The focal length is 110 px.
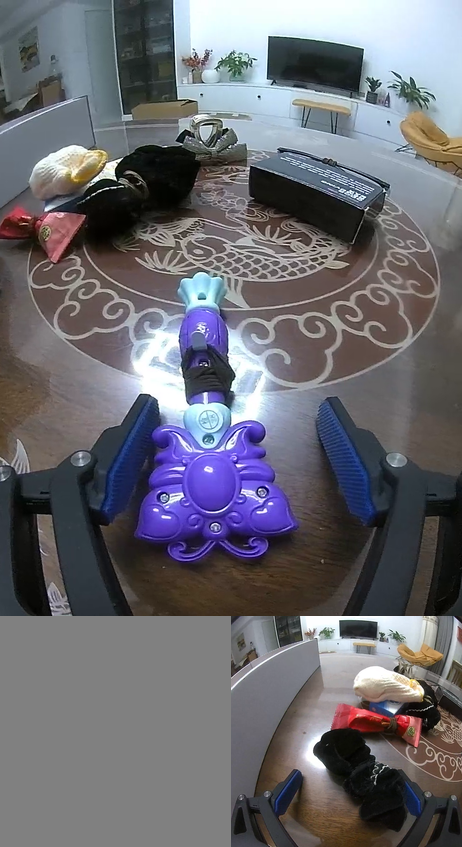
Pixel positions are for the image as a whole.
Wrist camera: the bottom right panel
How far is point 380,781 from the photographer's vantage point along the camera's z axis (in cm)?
8.0

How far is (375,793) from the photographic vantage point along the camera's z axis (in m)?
0.08

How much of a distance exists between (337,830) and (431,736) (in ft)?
0.60

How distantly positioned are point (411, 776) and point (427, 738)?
0.07 m

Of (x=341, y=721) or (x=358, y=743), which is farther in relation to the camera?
(x=341, y=721)

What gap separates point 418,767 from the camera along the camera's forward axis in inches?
4.32

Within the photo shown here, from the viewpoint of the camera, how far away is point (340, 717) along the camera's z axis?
124 millimetres

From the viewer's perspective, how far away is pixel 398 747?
0.419ft

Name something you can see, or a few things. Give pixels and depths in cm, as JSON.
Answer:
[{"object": "red snack packet", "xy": [376, 722], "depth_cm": 12.0}, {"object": "grey partition panel", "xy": [260, 701], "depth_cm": 10.5}, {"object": "dark wooden table", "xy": [317, 808], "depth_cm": 8.9}, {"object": "cream knitted glove", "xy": [386, 686], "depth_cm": 11.5}]

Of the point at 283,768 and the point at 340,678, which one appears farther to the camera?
the point at 340,678

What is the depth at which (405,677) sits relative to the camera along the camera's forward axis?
0.12 meters

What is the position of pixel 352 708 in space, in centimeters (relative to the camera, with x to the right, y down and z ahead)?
(0.8, -2.8, 12.9)

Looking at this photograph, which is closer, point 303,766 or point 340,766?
point 340,766

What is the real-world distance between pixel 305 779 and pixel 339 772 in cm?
4.2

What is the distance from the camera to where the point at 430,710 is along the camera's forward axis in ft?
0.39

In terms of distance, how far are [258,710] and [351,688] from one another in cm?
16.9

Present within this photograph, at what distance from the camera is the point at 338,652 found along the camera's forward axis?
7.062ft

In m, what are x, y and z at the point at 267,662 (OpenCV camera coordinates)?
(-0.105, -0.096, 0.096)
